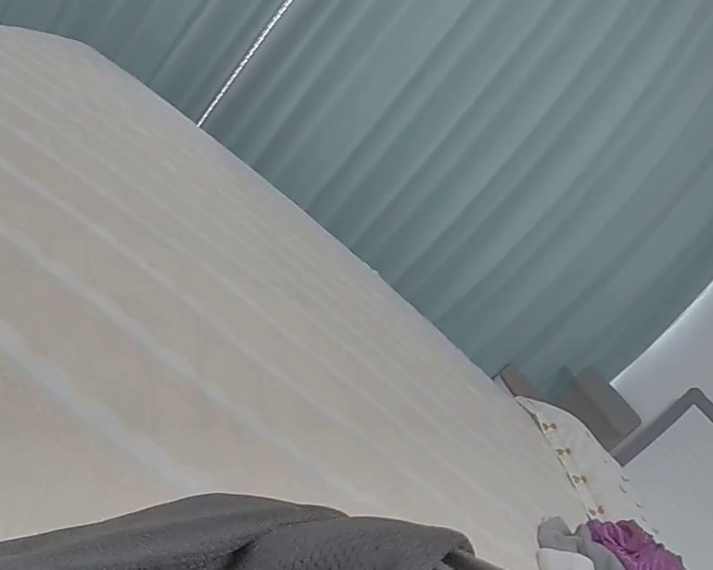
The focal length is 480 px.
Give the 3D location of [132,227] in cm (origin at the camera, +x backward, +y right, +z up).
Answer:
(-35.8, -17.7, 4.9)

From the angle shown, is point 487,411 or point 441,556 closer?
point 441,556

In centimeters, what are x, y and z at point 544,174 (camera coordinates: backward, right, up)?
(-154.8, 59.4, 33.1)

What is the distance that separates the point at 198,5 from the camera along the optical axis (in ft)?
4.02

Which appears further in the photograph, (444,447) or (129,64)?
(129,64)

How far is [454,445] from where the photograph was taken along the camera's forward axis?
607mm

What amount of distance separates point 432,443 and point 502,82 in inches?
48.00

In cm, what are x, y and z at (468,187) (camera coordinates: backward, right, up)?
(-152.9, 34.7, 28.9)

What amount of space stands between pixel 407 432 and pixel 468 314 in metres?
1.23

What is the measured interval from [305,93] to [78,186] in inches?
44.43

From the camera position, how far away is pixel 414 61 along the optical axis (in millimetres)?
1378

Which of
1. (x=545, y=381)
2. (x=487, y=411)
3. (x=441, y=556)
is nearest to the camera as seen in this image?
(x=441, y=556)

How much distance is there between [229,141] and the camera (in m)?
1.38

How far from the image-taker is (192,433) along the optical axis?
23.0cm

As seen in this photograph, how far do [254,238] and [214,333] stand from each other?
11.86 inches

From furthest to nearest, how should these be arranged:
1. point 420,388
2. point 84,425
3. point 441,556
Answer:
point 420,388
point 84,425
point 441,556

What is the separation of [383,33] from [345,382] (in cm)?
118.4

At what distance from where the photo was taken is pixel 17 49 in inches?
21.19

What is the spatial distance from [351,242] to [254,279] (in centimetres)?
106.4

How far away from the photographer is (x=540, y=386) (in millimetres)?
1838

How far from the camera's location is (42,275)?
22.0cm

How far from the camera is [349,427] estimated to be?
0.39 meters

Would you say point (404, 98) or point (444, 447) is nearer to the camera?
point (444, 447)
